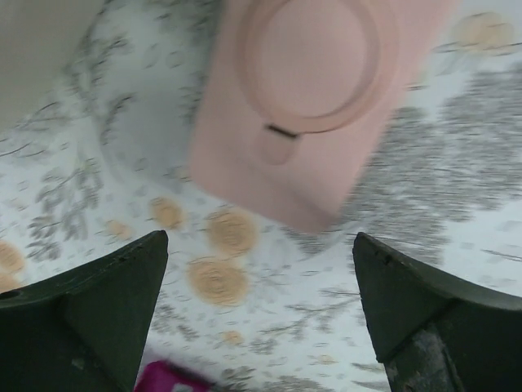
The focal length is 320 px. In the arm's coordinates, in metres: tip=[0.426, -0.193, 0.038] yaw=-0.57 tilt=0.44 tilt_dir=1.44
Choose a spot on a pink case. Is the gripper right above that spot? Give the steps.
Pink case: at (308, 77)
Going straight down, the gripper lands at: (264, 222)
Error right in the image ≈ 0.018 m
Error up in the image ≈ 0.071 m
Image right, in the arm's axes = (cos(yaw), sin(yaw)) = (cos(-0.57), sin(-0.57)) = (0.842, -0.540)
Image up, in the arm's axes = (-sin(yaw), cos(yaw)) = (0.540, 0.842)
Move = error right × image right + error up × image up = 0.018 × (0.842, -0.540) + 0.071 × (0.540, 0.842) = (0.053, 0.050) m
Goal = tip + move = (0.426, -0.193) + (0.053, 0.050) = (0.479, -0.143) m
Distance to move = √(0.053² + 0.050²) = 0.073 m
Lined up (within 0.02 m)? 0.073 ≥ 0.02, so no
